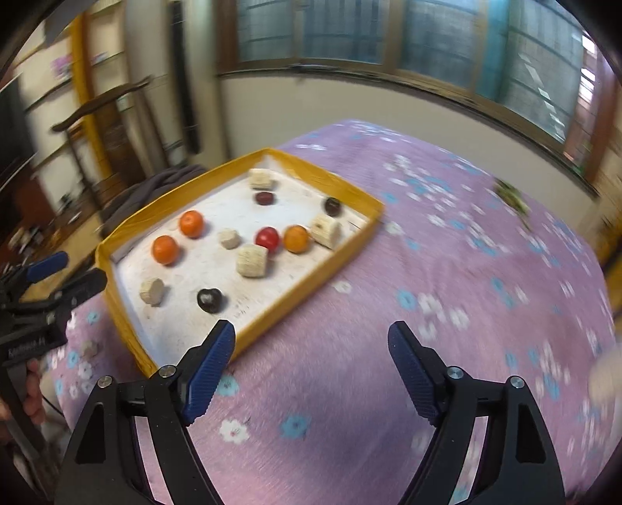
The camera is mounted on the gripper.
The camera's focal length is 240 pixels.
### how far away is the point at [207, 100] from the camera in this shot
(Unit: cm) Just the number.
141.5

### Depth reading at the purple cloth at pixel [447, 252] (cm)? Just the number.
28.4

### Tell me the distance from the viewpoint to the point at [159, 87]. (Unit: cm) Just the number.
116.8

### Can you tell me which is farther away, the point at [249, 140] or the point at [452, 302]?
point at [249, 140]

